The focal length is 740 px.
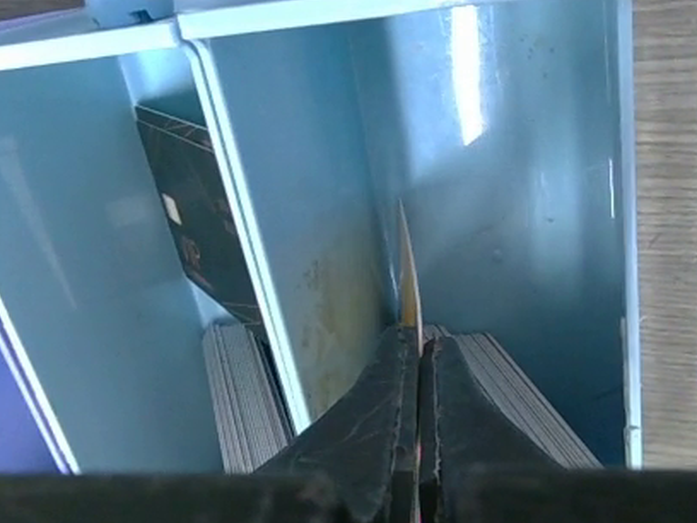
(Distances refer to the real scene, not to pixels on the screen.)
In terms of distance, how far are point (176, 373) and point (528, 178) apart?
5.07 inches

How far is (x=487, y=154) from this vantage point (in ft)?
0.655

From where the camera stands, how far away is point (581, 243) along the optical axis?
201 mm

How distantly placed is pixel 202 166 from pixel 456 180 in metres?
0.074

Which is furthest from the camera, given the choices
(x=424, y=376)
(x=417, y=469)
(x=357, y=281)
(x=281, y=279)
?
(x=357, y=281)

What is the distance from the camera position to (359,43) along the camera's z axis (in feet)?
0.648

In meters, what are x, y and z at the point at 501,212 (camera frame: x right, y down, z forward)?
(0.044, -0.014, 0.206)

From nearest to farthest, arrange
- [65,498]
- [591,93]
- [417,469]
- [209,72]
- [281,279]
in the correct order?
[65,498] → [417,469] → [209,72] → [281,279] → [591,93]

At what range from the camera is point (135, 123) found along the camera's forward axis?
0.761ft

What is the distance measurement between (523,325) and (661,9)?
97 mm

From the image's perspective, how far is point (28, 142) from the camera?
7.66 inches

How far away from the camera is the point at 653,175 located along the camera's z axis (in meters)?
0.190

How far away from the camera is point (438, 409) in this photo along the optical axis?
0.096m

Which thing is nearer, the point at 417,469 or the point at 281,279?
the point at 417,469

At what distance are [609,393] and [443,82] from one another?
0.105 meters

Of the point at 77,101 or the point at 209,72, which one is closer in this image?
the point at 209,72

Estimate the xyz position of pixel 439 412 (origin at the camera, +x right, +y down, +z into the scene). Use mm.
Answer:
(12, 19, 94)

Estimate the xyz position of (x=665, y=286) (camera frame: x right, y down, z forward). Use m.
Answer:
(0.091, 0.007, 0.203)

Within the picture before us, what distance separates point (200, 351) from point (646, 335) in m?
0.146

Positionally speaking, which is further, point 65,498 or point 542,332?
point 542,332

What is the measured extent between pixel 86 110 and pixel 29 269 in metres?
0.048

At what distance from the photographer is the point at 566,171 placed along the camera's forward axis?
0.194 meters

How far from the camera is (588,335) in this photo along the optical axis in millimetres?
212
